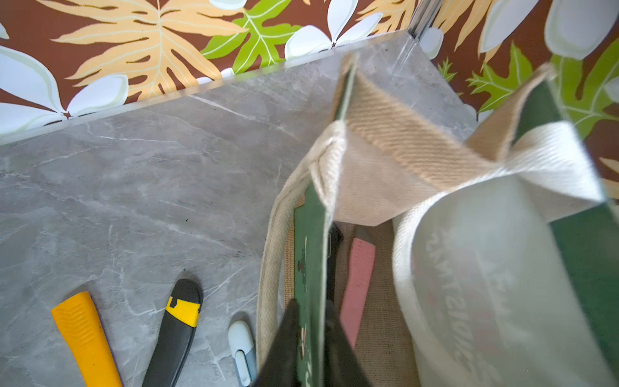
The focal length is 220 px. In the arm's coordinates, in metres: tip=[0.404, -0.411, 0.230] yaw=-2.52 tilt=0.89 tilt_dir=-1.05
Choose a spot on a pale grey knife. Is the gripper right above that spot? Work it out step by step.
Pale grey knife: pixel (240, 348)
Going straight down, the gripper lands at: (308, 313)
Offset right in the image ~ -0.055 m
Offset up in the image ~ -0.047 m
Image right, in the arm's axes = (cos(yaw), sin(yaw)) = (cos(-2.52), sin(-2.52)) = (-0.813, -0.582)
Image up, in the arm's axes = (-sin(yaw), cos(yaw)) = (0.582, -0.813)
Move = offset right * image right + offset up * image up = -0.055 * (-0.813, -0.582) + (-0.047) * (0.582, -0.813) = (0.017, 0.070) m
New position = tip + move = (0.404, -0.411) + (0.017, 0.070) = (0.421, -0.341) m
Length of the move = sqrt(0.017**2 + 0.070**2) = 0.072 m
Lined up (within 0.02 m)? 0.072 >= 0.02, so no
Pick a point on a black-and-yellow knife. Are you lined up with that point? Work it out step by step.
Black-and-yellow knife: pixel (177, 332)
Going straight down, the gripper lands at: (308, 313)
Offset right in the image ~ -0.128 m
Offset up in the image ~ -0.029 m
Image right, in the arm's axes = (cos(yaw), sin(yaw)) = (cos(-2.52), sin(-2.52)) = (-0.813, -0.582)
Image up, in the arm's axes = (-sin(yaw), cos(yaw)) = (0.582, -0.813)
Move = offset right * image right + offset up * image up = -0.128 * (-0.813, -0.582) + (-0.029) * (0.582, -0.813) = (0.087, 0.098) m
New position = tip + move = (0.404, -0.411) + (0.087, 0.098) = (0.491, -0.313) m
Length of the move = sqrt(0.087**2 + 0.098**2) = 0.131 m
Lined up (within 0.02 m)? 0.131 >= 0.02, so no
